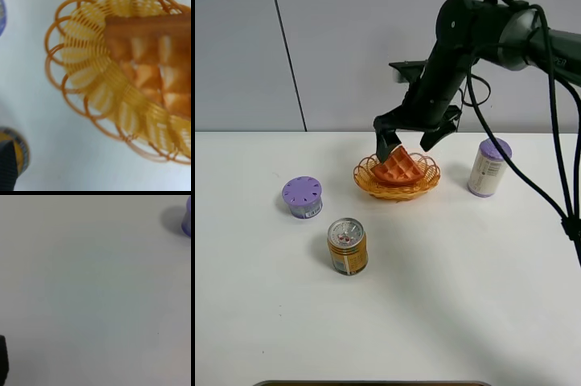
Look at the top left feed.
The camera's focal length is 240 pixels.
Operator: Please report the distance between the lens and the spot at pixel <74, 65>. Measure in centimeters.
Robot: 23.7 centimeters, roughly.
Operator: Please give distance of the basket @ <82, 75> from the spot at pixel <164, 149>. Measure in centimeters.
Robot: roughly 10.6 centimeters
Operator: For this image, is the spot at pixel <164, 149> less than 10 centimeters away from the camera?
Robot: No
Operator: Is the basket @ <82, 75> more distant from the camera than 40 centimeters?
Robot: No
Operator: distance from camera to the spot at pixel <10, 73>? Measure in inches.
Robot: The camera is 10.0 inches from the spot at pixel <10, 73>.
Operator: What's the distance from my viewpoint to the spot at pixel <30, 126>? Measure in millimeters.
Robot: It's roughly 259 millimeters from the lens.
